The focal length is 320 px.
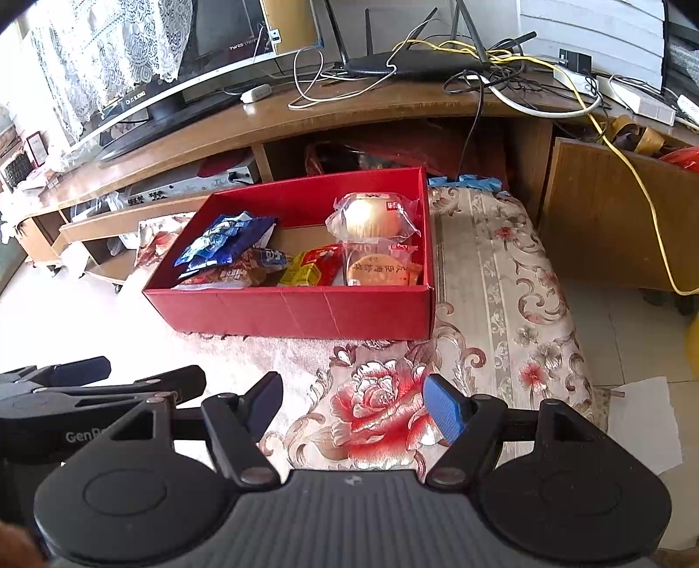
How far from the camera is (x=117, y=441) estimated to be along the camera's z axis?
58 mm

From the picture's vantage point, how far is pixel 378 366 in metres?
0.27

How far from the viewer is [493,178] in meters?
0.42

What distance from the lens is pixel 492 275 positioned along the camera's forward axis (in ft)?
1.01

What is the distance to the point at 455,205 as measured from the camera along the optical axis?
1.247 ft

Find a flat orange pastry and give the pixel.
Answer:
[378, 270]

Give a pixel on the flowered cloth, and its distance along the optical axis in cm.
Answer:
(493,279), 30.4 cm

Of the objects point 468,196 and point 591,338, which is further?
point 591,338

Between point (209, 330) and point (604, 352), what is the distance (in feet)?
2.09

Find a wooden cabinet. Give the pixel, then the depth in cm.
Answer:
(611, 219), 33.3 cm

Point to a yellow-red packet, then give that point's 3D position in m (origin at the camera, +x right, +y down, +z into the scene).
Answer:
[312,270], at (-0.036, -0.030, 0.296)

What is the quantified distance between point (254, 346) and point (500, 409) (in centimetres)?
26.3

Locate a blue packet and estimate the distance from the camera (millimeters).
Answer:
(226, 240), 286 millimeters

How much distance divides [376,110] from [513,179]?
29.6 centimetres

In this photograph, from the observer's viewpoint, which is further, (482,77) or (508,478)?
(482,77)

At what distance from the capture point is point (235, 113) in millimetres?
471

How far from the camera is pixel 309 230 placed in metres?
0.41

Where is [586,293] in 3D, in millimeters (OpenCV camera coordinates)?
(481, -21, 546)

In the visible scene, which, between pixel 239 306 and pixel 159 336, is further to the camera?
pixel 159 336

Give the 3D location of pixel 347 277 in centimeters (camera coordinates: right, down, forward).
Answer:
(-0.4, -2.2, 27.6)

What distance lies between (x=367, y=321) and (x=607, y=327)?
1.770 ft

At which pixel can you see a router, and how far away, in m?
(410, 66), 0.391 m

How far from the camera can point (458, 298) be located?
0.980 feet
